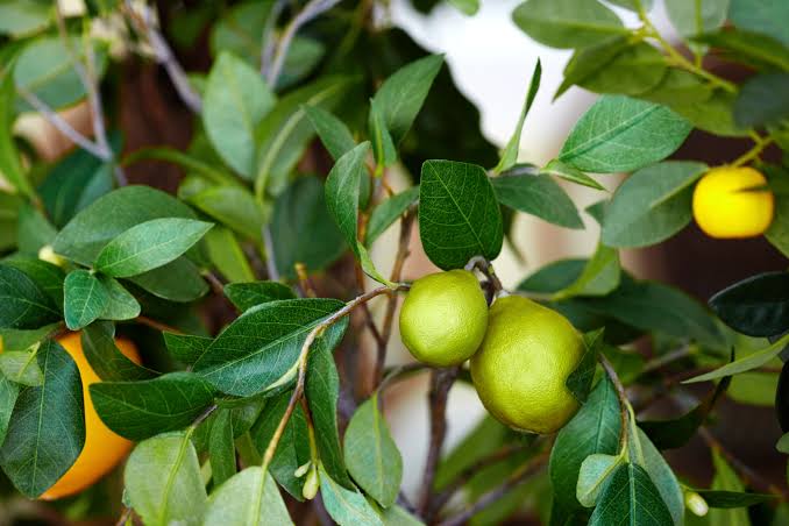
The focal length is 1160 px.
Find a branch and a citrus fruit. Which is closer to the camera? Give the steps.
Branch: at (303, 363), depth ≈ 49.2 cm
Citrus fruit: at (94, 428), depth ≈ 57.9 cm
Depths: 49.2 < 57.9
Answer: branch
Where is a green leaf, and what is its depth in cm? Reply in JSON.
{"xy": [267, 345], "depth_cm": 50.4}
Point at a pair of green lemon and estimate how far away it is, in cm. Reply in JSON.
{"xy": [496, 347], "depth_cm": 51.9}
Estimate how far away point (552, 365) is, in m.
0.512
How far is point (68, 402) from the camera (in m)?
0.539
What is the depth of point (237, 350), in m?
0.501
